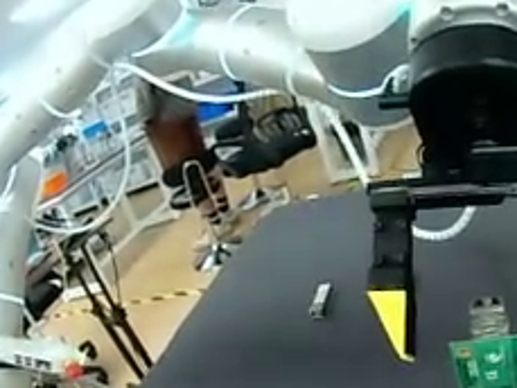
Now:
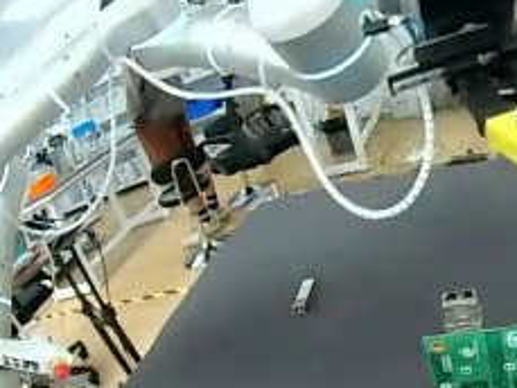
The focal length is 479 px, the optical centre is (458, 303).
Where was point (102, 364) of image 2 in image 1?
[111, 364]
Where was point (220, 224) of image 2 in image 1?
[230, 226]
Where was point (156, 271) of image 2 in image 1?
[166, 273]
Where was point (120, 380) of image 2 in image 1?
[130, 380]
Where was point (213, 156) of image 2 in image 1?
[224, 159]
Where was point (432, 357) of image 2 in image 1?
[459, 362]
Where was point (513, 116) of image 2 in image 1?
moved
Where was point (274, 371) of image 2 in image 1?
[292, 374]
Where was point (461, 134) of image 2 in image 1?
hidden
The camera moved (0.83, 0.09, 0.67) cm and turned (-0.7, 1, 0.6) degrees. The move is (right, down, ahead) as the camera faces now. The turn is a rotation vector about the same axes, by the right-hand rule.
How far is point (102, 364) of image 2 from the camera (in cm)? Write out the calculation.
In image 1: (111, 364)
Lens distortion: too large to triangulate
Depth by eye ≈ 180.4 cm
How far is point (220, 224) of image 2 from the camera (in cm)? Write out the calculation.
In image 1: (230, 226)
Lens distortion: too large to triangulate
Depth by eye ≈ 271.3 cm
